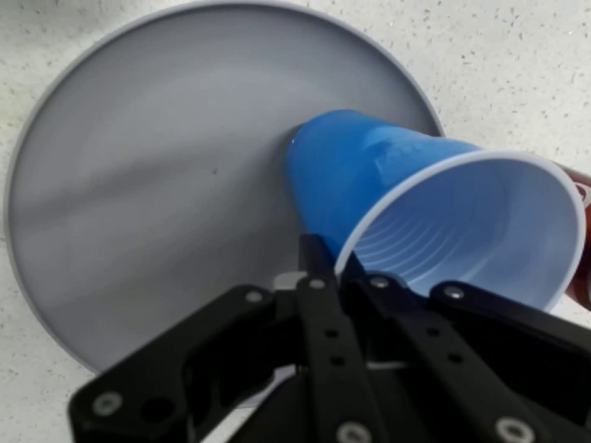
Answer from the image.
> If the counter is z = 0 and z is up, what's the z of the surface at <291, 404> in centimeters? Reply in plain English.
The surface at <291, 404> is 19.3 cm above the counter.
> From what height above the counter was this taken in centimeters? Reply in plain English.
The lens's height over the counter is 25.6 cm.
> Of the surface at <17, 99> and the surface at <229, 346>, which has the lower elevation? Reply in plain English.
Of the surface at <17, 99> and the surface at <229, 346>, the surface at <17, 99> is lower.
